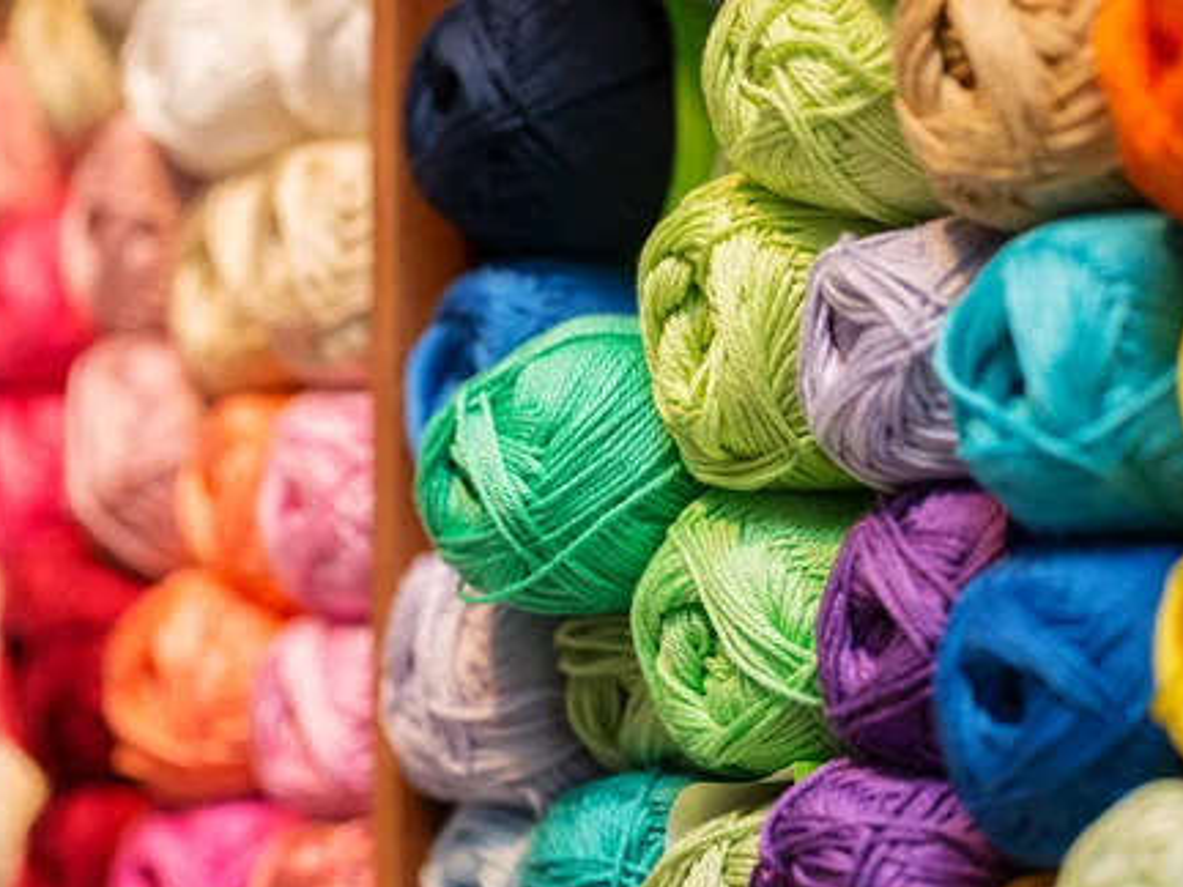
The real width of the teal yarn ball @ x=1083, y=376 is roughly 2.6 inches.
The width of the blue yarn ball @ x=1052, y=693 is 2.7 inches.
From the green yarn ball @ x=738, y=332 to the blue yarn ball @ x=1052, y=693 it is 6.0 inches.
